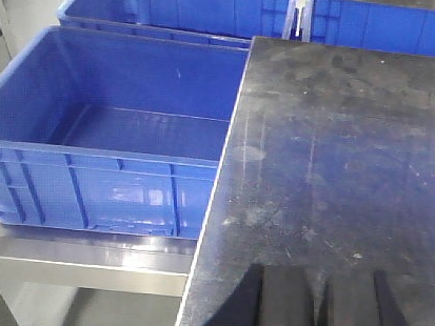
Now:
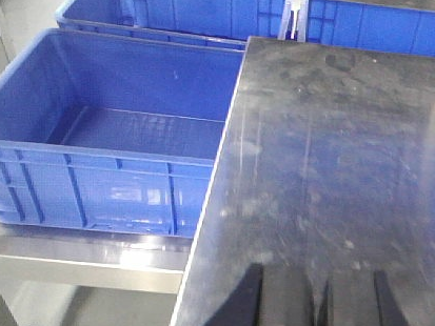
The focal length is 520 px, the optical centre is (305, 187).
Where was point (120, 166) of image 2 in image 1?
[122, 167]
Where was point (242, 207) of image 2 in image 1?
[246, 216]
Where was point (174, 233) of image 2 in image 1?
[176, 235]
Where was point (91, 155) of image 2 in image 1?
[92, 155]
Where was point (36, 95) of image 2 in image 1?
[37, 93]
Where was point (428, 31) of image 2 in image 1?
[434, 28]
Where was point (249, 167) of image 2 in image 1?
[252, 173]
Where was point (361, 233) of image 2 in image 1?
[370, 244]
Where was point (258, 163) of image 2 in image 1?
[262, 169]
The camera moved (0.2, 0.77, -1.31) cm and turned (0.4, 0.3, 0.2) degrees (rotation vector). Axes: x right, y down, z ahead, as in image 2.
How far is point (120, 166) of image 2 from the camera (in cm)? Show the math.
Match in image 1: (122, 167)
Lens distortion: small
Without the rotation = (122, 167) rotated by (-0.4, -0.3, -0.2) degrees = (119, 171)
Parallax in y = 171 - 166 = 5 px, too small to triangulate
Depth by eye ≈ 73.2 cm
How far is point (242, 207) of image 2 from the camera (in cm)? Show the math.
Match in image 1: (246, 216)
Lens distortion: small
Without the rotation = (246, 216) rotated by (-0.4, -0.3, -0.2) degrees = (243, 220)
Parallax in y = 220 - 207 = 13 px
Pixels from centre = 220 - 187 = 33 px
Depth = (focal length · move down - pixels from centre · move ahead) / parallax = (520 · 0.77 - 33 · (-1.31)) / 13 = (400.4 - (-43.23)) / 13 = 443.63 / 13 = 34.1 cm
